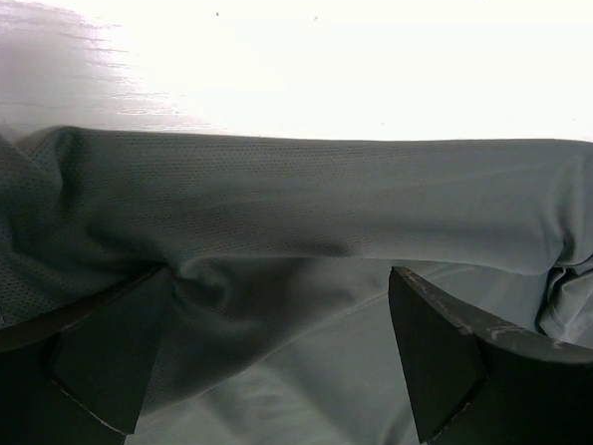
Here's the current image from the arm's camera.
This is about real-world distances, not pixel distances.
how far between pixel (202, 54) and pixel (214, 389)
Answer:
About 14.6 centimeters.
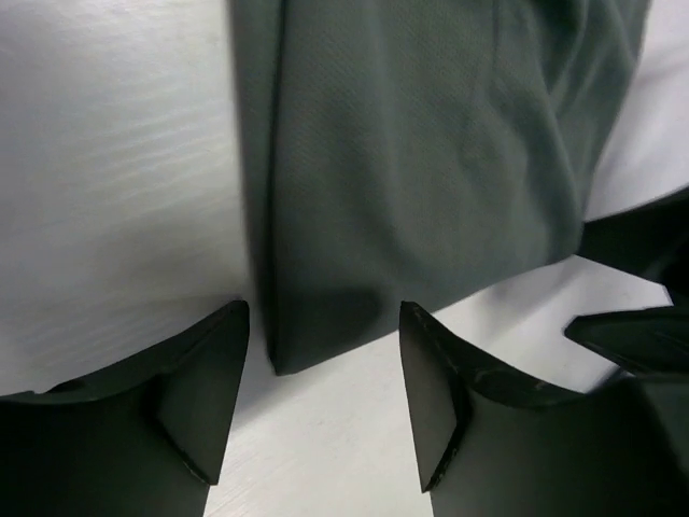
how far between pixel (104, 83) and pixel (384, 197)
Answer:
About 8.8 centimeters.
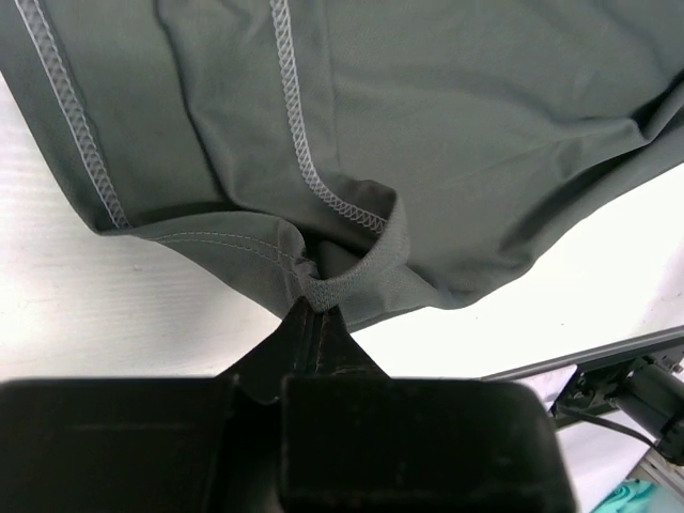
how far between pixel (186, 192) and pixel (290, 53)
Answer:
About 6.9 centimeters.
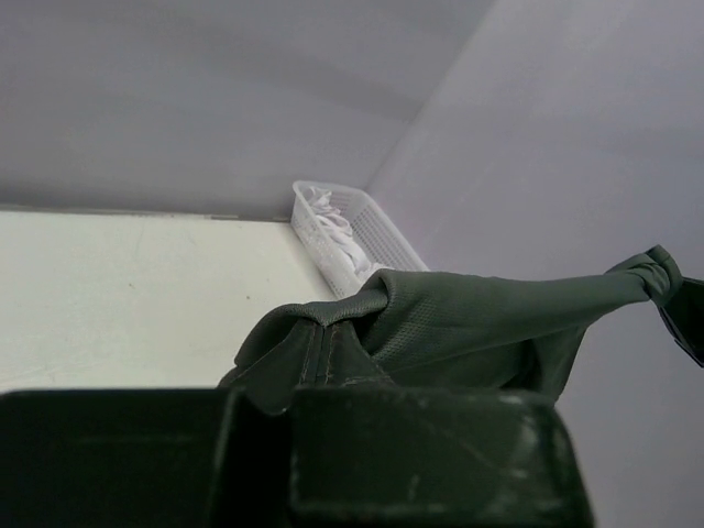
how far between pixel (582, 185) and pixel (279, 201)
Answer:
About 65.5 centimeters.
